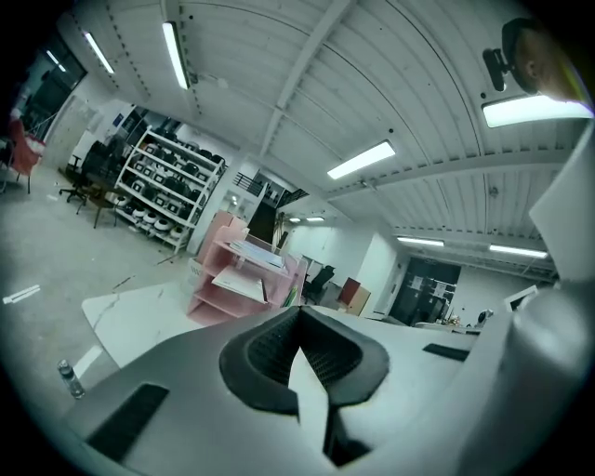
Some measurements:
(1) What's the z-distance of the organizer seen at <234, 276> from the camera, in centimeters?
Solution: The organizer seen at <234, 276> sits about 41.3 centimeters away.
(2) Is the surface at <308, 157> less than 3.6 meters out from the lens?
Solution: Yes.
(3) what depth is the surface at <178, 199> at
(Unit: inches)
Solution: Roughly 87.8 inches.
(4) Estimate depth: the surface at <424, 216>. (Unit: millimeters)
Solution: The depth is 2421 millimeters.
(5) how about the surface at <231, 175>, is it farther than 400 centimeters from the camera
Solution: No.
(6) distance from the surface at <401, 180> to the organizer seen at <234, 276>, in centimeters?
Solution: Somewhere around 250.6 centimeters.
